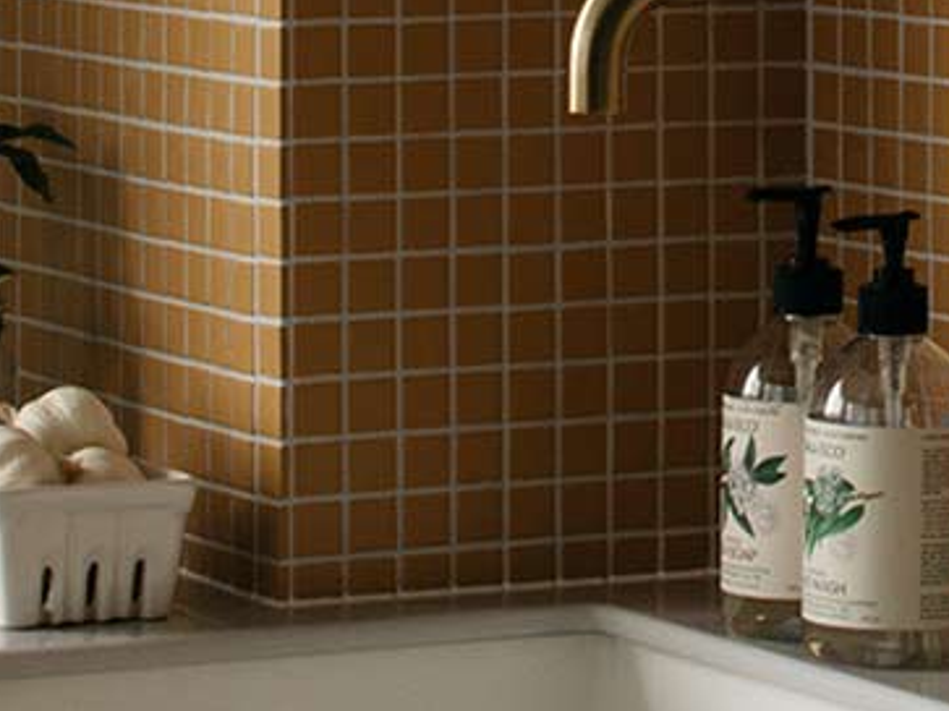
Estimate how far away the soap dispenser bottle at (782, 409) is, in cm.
247.1
